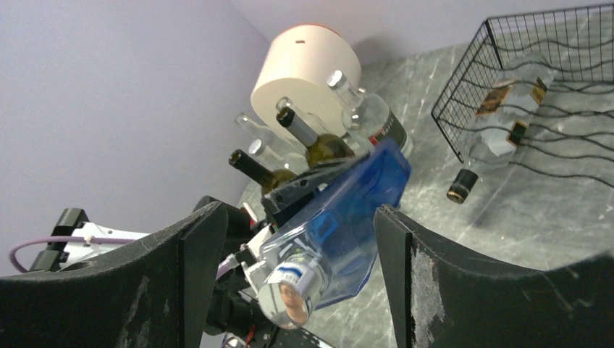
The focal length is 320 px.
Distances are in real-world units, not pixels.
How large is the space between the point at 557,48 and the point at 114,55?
0.937 meters

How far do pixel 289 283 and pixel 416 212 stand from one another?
0.451m

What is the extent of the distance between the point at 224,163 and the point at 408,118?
549 millimetres

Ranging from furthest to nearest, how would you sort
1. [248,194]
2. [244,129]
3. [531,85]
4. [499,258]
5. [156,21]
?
[248,194] → [156,21] → [244,129] → [531,85] → [499,258]

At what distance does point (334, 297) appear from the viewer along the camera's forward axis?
21.2cm

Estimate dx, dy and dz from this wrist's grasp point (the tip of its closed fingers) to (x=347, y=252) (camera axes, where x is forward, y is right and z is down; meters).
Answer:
(0.082, 0.031, 0.040)

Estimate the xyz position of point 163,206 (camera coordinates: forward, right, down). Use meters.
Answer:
(0.832, -0.397, 0.090)

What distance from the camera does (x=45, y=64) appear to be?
2.149 feet

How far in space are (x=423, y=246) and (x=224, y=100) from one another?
36.72 inches

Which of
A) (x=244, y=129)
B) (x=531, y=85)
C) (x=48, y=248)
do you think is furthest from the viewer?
(x=244, y=129)

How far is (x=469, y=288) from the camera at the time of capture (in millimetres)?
60

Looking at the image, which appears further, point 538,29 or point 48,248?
point 538,29

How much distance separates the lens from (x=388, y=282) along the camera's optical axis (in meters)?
0.125

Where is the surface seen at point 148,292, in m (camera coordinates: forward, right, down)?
(0.080, -0.043, 0.031)

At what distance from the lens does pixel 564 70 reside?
54.0 centimetres

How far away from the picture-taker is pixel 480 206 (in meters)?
0.512

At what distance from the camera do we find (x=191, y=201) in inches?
34.82

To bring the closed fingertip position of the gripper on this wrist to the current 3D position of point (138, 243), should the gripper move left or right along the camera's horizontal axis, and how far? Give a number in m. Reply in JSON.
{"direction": "left", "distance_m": 0.048}

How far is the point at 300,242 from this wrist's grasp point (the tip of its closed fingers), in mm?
64

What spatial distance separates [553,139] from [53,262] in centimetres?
72.2

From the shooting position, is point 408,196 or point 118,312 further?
point 408,196

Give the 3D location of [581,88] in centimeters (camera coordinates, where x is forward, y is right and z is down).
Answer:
(50.7, 43.8, -13.6)

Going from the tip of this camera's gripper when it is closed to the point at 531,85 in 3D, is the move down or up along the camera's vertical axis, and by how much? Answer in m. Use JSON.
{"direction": "up", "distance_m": 0.155}

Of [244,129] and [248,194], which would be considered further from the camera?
[248,194]

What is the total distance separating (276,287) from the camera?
179 millimetres

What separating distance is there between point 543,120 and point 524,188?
130 mm

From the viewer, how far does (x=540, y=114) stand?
526 millimetres
